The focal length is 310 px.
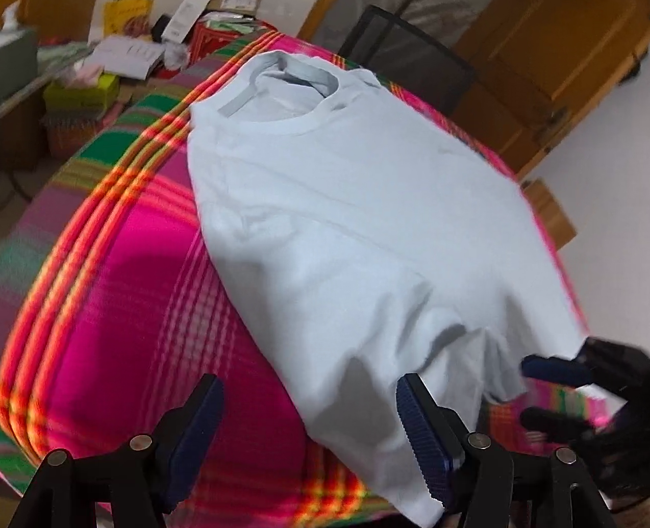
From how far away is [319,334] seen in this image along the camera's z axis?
154 mm

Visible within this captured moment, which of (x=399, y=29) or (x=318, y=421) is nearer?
(x=318, y=421)

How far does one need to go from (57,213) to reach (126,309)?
7.3cm

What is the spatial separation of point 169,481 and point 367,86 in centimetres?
52.7

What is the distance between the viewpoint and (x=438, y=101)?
0.907 metres

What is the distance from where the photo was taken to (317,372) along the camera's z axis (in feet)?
0.464

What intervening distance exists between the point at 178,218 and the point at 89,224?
50mm

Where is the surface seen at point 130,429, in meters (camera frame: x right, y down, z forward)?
(-0.074, 0.062, 0.091)

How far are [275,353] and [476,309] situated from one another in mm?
183

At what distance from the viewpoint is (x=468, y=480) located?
0.061 m

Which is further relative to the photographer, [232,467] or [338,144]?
[338,144]

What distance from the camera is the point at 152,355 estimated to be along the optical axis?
0.366 feet

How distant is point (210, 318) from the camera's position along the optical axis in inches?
5.27

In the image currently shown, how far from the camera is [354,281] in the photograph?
0.187m

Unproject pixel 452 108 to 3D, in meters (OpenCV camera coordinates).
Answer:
(0.432, -0.535, 0.917)

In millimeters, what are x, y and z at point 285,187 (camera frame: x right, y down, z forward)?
(-26, -52, 208)

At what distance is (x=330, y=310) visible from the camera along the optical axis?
16.6cm

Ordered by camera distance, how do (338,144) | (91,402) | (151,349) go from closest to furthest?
1. (91,402)
2. (151,349)
3. (338,144)

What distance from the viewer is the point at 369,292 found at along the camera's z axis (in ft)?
0.614

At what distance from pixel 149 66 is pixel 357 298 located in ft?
3.777

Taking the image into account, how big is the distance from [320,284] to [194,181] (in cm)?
9.6

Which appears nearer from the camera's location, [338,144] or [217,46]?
[338,144]

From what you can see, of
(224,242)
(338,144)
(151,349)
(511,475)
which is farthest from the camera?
(338,144)
